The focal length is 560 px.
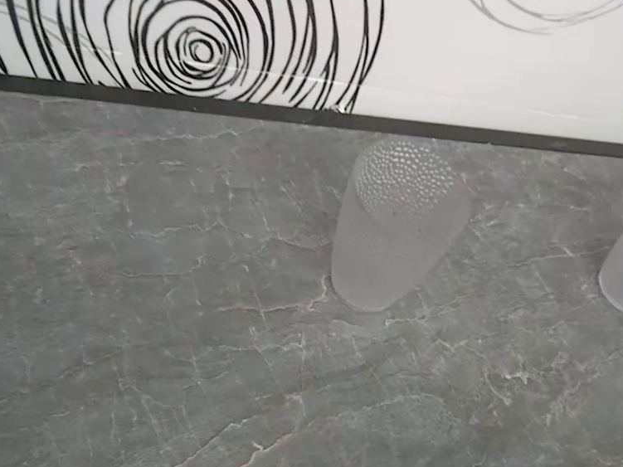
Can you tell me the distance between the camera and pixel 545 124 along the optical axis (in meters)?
0.598

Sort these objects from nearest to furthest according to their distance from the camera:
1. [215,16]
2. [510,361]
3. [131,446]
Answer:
[131,446] < [510,361] < [215,16]

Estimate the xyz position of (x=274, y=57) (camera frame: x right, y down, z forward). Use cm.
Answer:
(-3.1, -13.9, 51.1)

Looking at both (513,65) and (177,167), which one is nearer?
(177,167)

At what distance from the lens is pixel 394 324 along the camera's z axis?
402mm

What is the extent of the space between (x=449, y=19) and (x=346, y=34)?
90mm

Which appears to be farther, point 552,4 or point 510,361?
point 552,4

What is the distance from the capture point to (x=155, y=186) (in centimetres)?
42.5

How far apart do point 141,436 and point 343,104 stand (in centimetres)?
34.8

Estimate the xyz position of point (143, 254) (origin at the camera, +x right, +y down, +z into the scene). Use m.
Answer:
(-0.116, 0.016, 0.389)

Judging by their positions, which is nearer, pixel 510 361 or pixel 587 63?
pixel 510 361

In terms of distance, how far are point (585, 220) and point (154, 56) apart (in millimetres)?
405

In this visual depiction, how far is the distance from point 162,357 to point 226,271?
0.248 ft

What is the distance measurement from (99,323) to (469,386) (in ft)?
0.836

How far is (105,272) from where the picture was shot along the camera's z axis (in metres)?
0.375

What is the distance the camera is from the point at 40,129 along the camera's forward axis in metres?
0.430

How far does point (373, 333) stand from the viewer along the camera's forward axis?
39.5 cm

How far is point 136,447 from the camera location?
31.4 centimetres

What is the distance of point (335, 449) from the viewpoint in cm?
33.8

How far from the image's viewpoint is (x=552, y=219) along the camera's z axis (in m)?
0.507

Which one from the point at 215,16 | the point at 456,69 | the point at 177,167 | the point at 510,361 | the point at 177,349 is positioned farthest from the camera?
the point at 456,69

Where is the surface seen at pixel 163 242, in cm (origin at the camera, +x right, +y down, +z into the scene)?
(-10.4, 0.8, 39.8)

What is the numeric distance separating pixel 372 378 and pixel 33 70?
0.363 m
